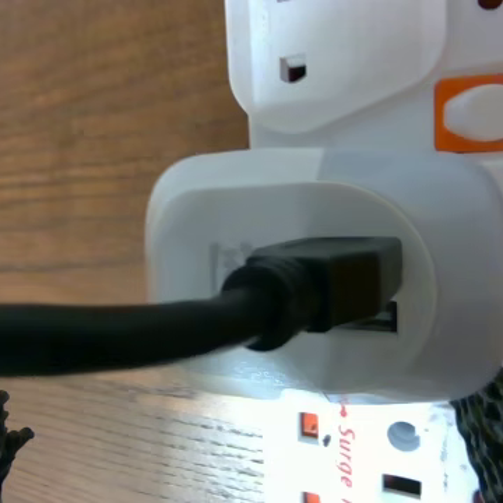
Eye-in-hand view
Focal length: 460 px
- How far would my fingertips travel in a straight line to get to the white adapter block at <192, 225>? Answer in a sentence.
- Right now, the white adapter block at <192, 225> is 4.0 centimetres from the gripper tips.
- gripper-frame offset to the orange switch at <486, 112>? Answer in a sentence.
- The displacement from the fingertips to the orange switch at <486, 112> in the end-effector frame is 5.7 centimetres to the right, 5.8 centimetres up and 2.6 centimetres forward.
